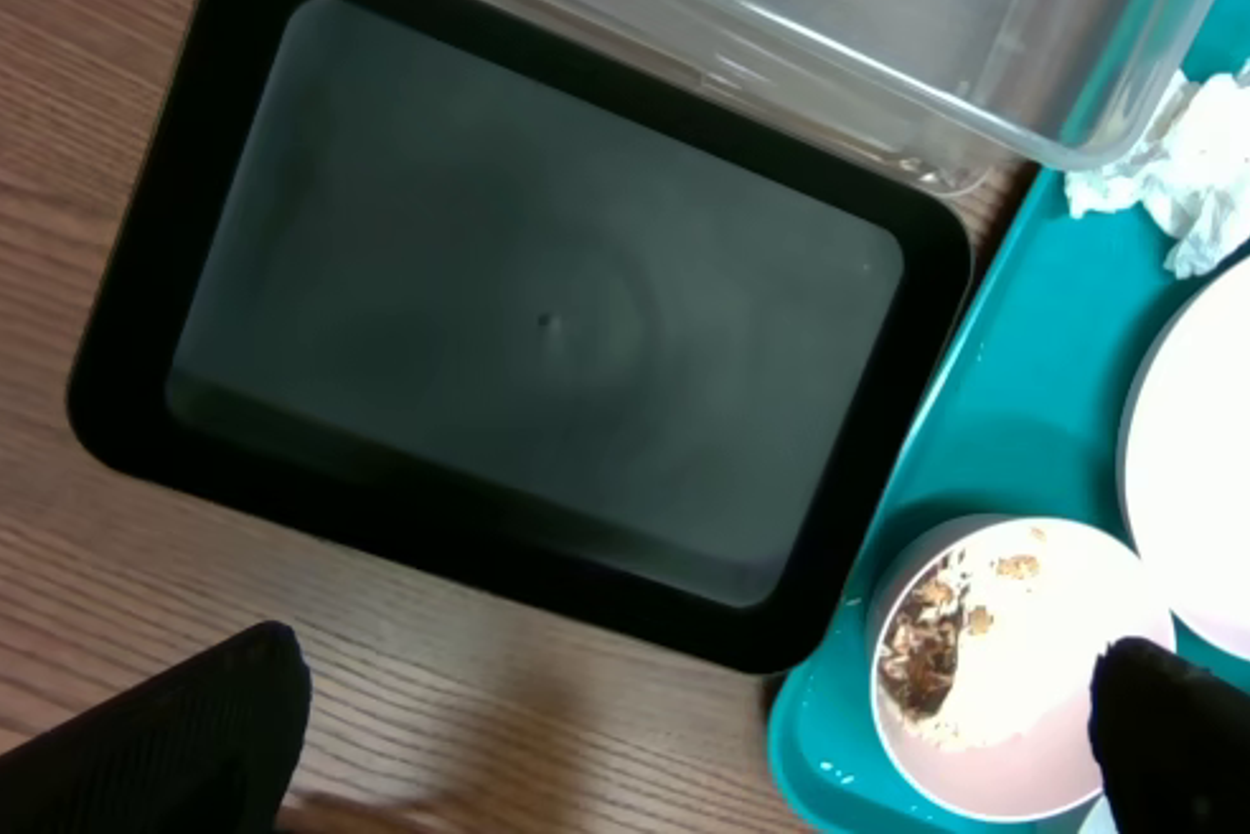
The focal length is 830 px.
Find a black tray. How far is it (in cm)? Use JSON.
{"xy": [524, 354], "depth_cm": 31.7}
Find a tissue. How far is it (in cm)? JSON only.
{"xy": [1205, 148], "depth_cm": 31.1}
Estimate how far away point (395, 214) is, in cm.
30.6
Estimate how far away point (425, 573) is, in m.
0.324
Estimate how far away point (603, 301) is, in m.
0.318
